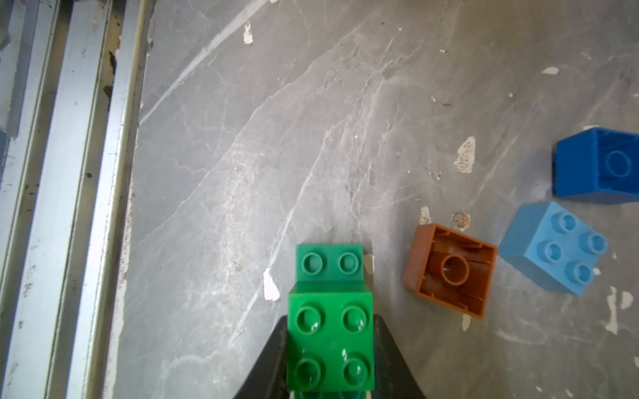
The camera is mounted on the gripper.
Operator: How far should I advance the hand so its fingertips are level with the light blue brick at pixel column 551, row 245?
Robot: Approximately 0.019 m.
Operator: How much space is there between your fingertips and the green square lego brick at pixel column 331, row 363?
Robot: About 0.019 m from the green square lego brick at pixel column 331, row 363.
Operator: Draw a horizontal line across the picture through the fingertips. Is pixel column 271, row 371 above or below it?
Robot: In the picture, pixel column 271, row 371 is below the fingertips.
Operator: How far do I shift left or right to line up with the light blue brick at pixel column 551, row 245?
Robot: I'd say 0.099 m right.
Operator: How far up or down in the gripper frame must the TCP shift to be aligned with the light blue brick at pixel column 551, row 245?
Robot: 0.026 m up in the tool frame.
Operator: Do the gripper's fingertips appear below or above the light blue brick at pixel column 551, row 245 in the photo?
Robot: The gripper's fingertips appear below the light blue brick at pixel column 551, row 245 in the photo.
